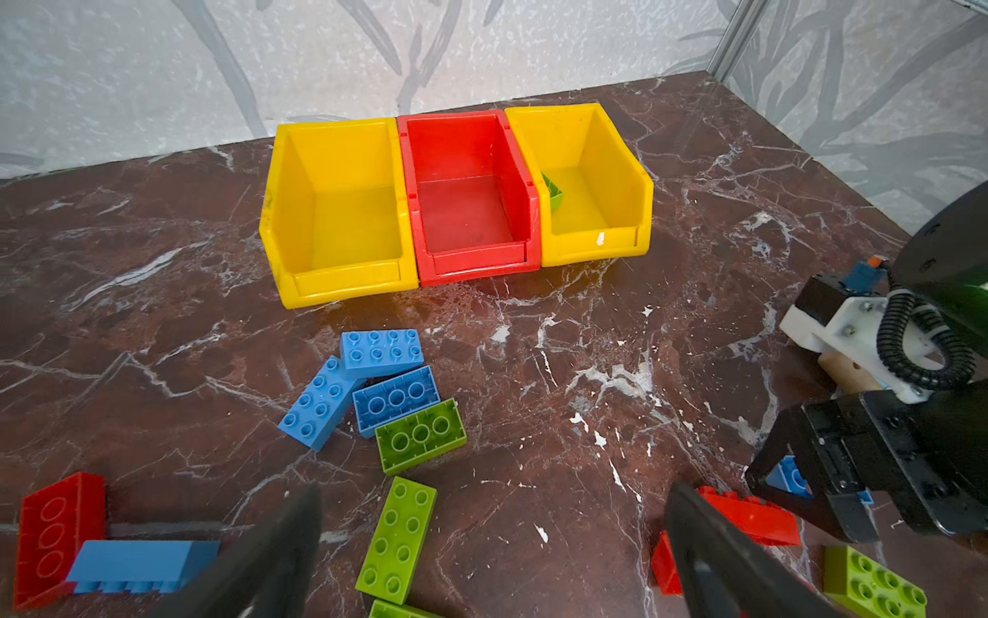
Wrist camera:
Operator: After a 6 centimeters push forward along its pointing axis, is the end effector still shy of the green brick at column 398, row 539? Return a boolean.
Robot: true
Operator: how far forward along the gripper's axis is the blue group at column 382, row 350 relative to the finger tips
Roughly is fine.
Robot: 18 centimeters
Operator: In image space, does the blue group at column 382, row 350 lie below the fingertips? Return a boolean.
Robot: false
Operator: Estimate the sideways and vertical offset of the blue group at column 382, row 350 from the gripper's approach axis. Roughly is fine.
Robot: left 9 centimeters, down 7 centimeters
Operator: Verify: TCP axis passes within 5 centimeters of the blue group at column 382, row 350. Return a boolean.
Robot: false
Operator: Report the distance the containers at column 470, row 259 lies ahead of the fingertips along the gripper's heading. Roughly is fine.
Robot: 26 centimeters
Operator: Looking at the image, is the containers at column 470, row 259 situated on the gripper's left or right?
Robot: left
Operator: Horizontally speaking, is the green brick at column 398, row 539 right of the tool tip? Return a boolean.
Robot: false
